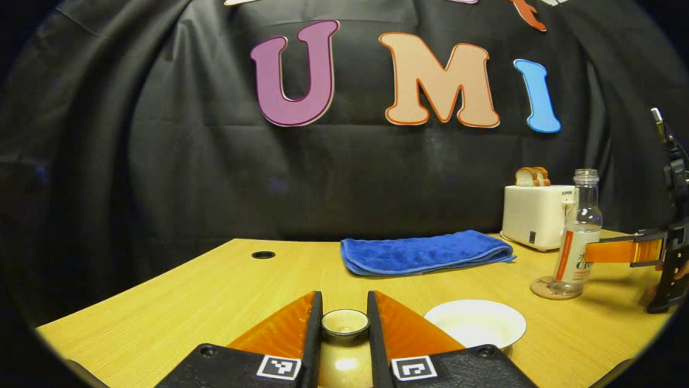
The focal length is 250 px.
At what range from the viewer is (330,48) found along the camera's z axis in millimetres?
496

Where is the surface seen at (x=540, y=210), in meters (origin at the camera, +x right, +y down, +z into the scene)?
(0.433, 0.045, 0.421)

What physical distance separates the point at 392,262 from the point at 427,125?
40.2 centimetres

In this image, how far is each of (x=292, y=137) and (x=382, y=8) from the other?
22.18 inches

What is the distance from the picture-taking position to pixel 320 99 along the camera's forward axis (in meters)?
0.559

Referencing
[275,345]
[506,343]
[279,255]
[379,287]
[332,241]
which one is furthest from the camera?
[332,241]

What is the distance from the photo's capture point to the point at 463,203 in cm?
62.9

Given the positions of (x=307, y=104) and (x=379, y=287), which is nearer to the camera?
(x=379, y=287)

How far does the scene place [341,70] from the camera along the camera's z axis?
579mm

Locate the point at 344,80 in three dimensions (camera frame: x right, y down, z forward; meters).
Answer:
(0.001, -0.336, 0.584)

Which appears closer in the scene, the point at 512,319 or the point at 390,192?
the point at 512,319

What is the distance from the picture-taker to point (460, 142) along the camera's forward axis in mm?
602

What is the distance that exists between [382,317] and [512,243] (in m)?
0.588

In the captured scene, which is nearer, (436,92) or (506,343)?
(506,343)

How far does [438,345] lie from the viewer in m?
0.079

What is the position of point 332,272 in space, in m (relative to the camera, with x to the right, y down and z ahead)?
(-0.023, 0.167, 0.445)

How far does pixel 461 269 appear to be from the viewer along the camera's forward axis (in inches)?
16.04

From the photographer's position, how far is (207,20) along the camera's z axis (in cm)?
54.9

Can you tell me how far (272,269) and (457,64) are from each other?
0.745 m

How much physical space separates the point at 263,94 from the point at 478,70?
2.038 feet

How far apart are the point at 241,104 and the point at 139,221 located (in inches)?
18.38

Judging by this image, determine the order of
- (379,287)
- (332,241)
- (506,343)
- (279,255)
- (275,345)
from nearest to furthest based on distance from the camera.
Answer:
(275,345) → (506,343) → (379,287) → (279,255) → (332,241)

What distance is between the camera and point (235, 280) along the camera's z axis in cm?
36.9
